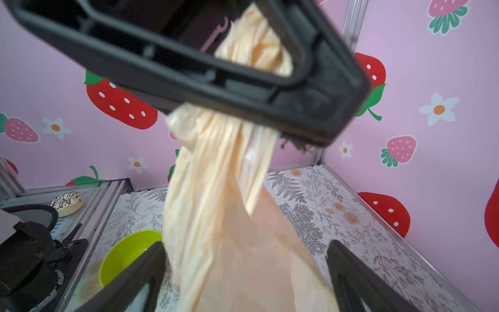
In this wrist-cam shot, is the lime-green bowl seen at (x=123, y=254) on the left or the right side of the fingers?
left
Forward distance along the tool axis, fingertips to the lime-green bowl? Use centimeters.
17.3 centimeters
